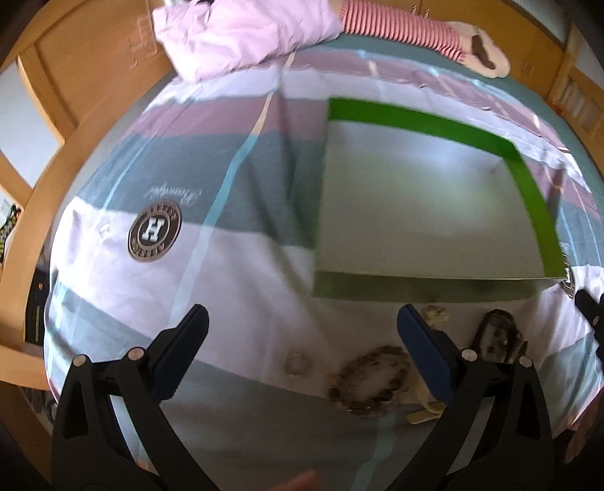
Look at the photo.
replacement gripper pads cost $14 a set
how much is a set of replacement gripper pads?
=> $14
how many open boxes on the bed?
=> one
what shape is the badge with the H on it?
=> round
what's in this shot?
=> A gripper's view of a striped bed with a green-rimmed open box, a round H badge, a beaded bracelet and other small items on it, plus a pink pillow at the far end.
need distance the point seen at [433, 314] to the point seen at [422, 414]
Roughly is fine. Don't use digits.
=> Nine centimetres
